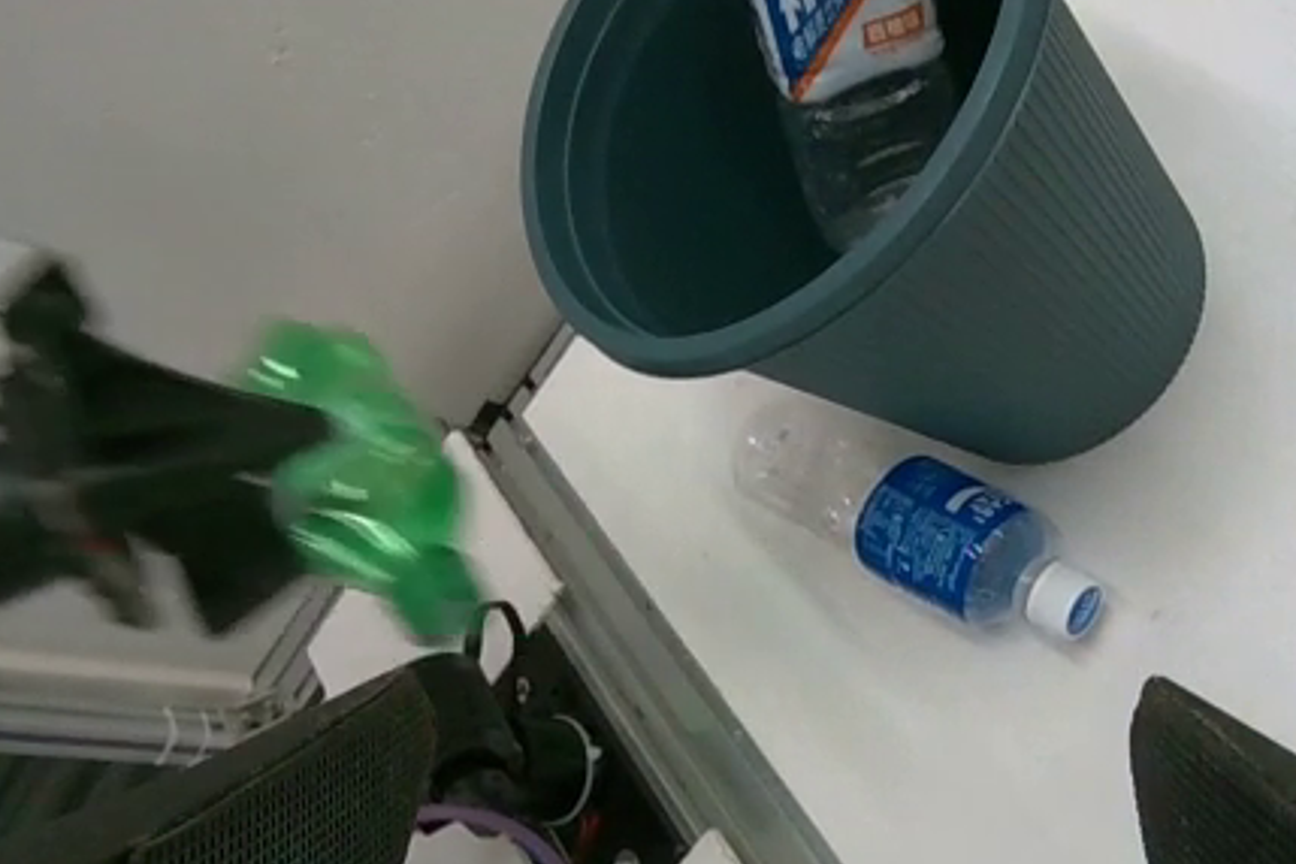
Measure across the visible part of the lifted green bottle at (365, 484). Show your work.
True span ≈ 6.4 cm
Endpoints: (285, 528), (442, 444)
Apparent span = √((442 - 285)² + (528 - 444)²) = 178 px
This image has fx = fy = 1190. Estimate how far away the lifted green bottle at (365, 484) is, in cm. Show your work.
Depth = focal length · true span / apparent span = 1190 · 6.4 / 178 = 42.8 cm
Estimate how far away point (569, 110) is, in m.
0.484
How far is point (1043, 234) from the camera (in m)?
0.409
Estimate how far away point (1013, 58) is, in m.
0.345
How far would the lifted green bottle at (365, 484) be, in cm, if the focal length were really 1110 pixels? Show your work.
Depth = focal length · true span / apparent span = 1110 · 6.4 / 178 = 39.9 cm
